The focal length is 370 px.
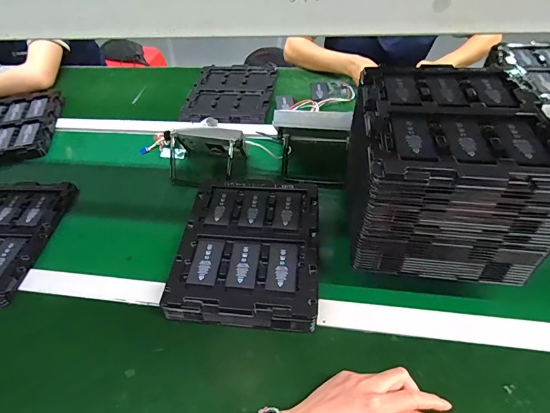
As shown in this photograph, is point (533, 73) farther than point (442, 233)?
Yes

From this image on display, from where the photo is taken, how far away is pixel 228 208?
643 millimetres

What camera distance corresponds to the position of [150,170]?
76.0cm

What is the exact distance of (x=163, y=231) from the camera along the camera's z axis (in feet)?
2.13

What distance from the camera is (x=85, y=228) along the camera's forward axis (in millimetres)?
667

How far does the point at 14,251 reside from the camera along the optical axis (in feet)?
1.99

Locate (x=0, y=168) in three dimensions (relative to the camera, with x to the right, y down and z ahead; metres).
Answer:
(-0.649, -0.091, 0.823)

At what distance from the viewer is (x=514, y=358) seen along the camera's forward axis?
1.620 feet

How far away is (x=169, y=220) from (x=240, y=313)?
9.98 inches

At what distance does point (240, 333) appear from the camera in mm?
515

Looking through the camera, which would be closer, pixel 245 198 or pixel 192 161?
pixel 245 198

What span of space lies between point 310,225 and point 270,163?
0.22 meters

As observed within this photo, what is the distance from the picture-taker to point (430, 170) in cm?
40.7

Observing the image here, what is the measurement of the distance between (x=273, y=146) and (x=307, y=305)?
0.42 meters

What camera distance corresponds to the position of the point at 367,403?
1.293 ft

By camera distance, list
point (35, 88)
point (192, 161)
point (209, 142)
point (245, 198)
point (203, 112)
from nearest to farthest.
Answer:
point (245, 198) → point (209, 142) → point (192, 161) → point (203, 112) → point (35, 88)

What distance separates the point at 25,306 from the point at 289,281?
41.2 centimetres

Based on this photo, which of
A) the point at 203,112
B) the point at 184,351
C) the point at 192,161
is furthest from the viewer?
the point at 203,112

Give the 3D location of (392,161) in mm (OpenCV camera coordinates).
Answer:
(129, -50, 417)

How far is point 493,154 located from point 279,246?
0.31 metres

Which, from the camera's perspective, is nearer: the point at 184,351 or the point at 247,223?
the point at 184,351

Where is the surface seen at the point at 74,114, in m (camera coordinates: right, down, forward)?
(-0.561, -0.258, 0.989)

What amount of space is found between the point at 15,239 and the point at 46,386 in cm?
29.0
